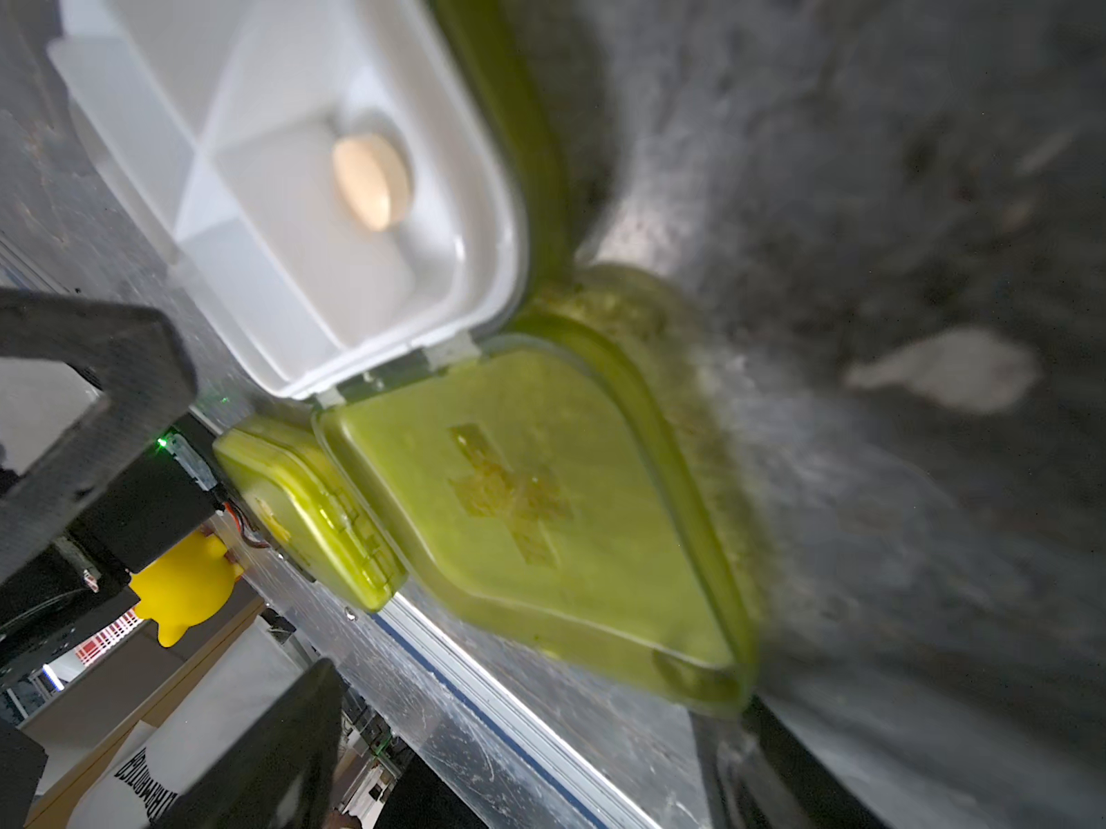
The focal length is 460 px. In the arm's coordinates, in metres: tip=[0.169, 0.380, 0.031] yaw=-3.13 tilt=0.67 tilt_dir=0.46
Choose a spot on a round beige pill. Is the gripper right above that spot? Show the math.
Round beige pill: at (371, 174)
Spot straight below the gripper: (590, 582)
Error right in the image ≈ -0.028 m
Error up in the image ≈ 0.084 m
Image right, in the arm's axes = (cos(yaw), sin(yaw)) = (cos(-3.13), sin(-3.13)) = (-1.000, -0.012)
Image up, in the arm's axes = (-sin(yaw), cos(yaw)) = (0.012, -1.000)
Move = error right * image right + error up * image up = -0.028 * (-1.000, -0.012) + 0.084 * (0.012, -1.000) = (0.029, -0.084) m
New position = tip + move = (0.169, 0.380) + (0.029, -0.084) = (0.198, 0.296) m
Distance to move = sqrt(0.029^2 + (-0.084)^2) = 0.089 m
Lined up (within 0.02 m)? 0.089 >= 0.02, so no
